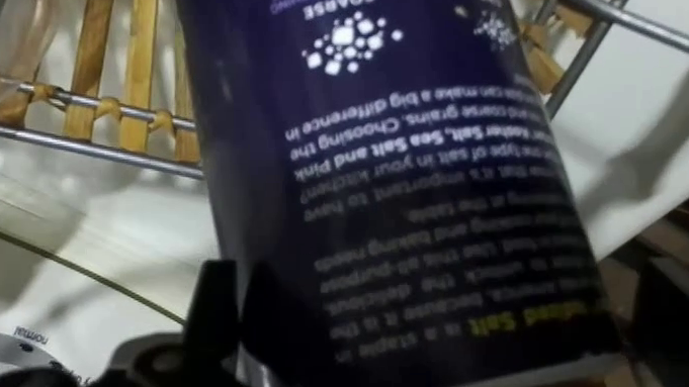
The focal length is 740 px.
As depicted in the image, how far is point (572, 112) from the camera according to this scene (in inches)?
13.47

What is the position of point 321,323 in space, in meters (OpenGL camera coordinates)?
(-0.004, -0.023, -0.133)

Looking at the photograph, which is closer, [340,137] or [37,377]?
[37,377]

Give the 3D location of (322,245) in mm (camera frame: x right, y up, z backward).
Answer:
(-4, -9, -136)

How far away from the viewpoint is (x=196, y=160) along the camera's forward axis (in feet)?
0.727

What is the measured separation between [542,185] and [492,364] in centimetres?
3.7

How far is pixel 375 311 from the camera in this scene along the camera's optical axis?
13.0 centimetres

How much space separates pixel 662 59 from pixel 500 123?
217 millimetres

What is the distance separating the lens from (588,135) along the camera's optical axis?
35.0 centimetres

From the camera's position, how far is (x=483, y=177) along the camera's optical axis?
0.137 m

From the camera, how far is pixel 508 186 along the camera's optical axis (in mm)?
138

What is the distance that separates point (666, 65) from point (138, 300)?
26.1 cm

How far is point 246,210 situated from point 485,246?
0.047 meters

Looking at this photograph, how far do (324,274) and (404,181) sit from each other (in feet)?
0.073

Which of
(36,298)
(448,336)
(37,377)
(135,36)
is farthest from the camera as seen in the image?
(36,298)

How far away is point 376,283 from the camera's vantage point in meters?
0.131

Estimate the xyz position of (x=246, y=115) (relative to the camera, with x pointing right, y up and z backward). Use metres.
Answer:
(-0.020, 0.016, -0.147)

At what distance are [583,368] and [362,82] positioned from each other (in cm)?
6.5

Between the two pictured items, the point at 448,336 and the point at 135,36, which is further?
the point at 135,36

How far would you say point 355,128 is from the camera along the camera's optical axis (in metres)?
0.138

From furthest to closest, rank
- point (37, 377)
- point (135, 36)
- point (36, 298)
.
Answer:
point (36, 298) → point (135, 36) → point (37, 377)

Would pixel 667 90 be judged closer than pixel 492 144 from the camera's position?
No

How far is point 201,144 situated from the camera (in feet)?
0.528
